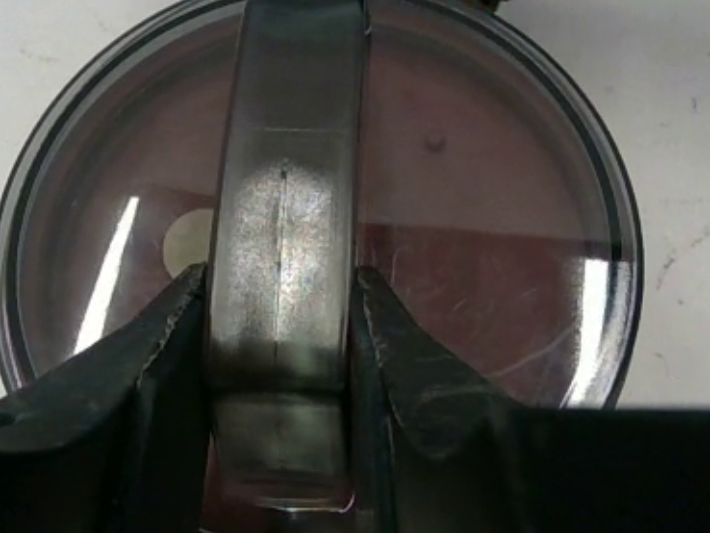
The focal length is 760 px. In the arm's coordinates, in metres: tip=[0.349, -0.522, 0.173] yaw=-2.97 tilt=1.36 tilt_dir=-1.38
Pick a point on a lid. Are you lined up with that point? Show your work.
Lid: pixel (493, 210)
Where the gripper would land, going straight down: (283, 284)
Offset right in the picture: about 0.044 m
Offset up in the picture: about 0.021 m
Picture right, in the arm's axes = (cos(yaw), sin(yaw)) = (cos(-2.97), sin(-2.97)) = (-0.985, -0.171)
Picture up, in the arm's axes = (-sin(yaw), cos(yaw)) = (0.171, -0.985)
Move = offset right * picture right + offset up * picture up = 0.044 * (-0.985, -0.171) + 0.021 * (0.171, -0.985) = (-0.040, -0.028) m
New position = tip + move = (0.349, -0.522) + (-0.040, -0.028) = (0.309, -0.550) m
Distance to move = sqrt((-0.040)^2 + (-0.028)^2) = 0.049 m
Lined up (within 0.02 m)? 0.049 >= 0.02, so no
